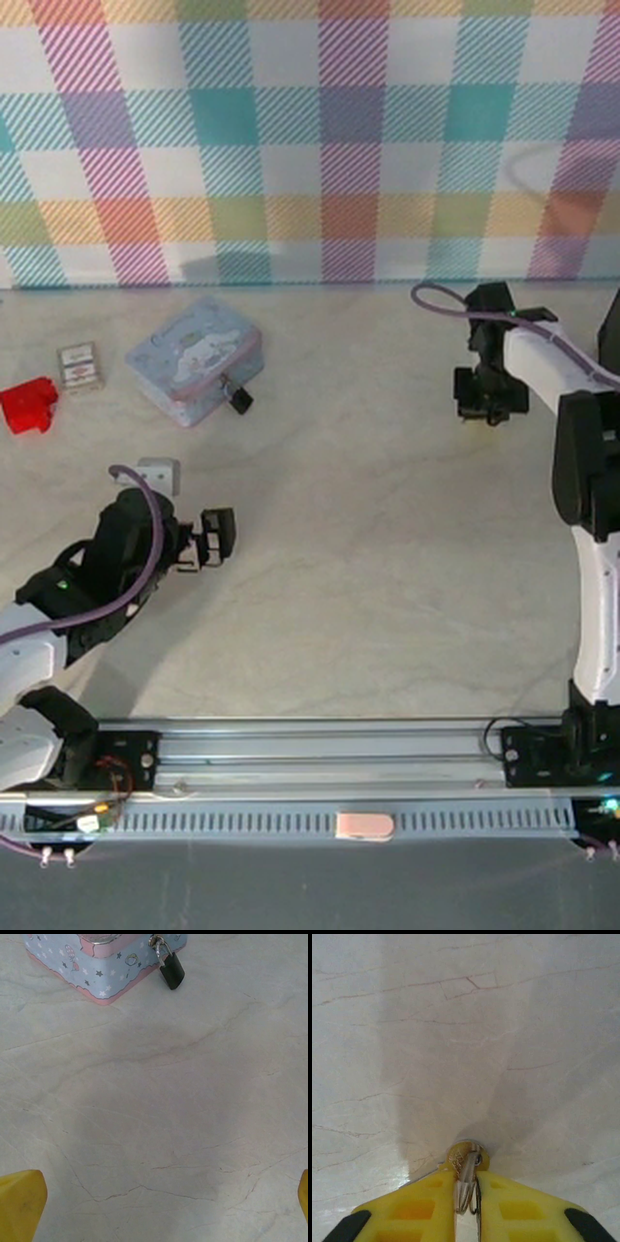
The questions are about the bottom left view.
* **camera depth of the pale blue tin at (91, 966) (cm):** 23
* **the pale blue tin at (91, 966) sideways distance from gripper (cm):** left: 7
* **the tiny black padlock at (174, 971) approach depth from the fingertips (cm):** 25
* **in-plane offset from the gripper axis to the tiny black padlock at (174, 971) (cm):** right: 0; up: 7
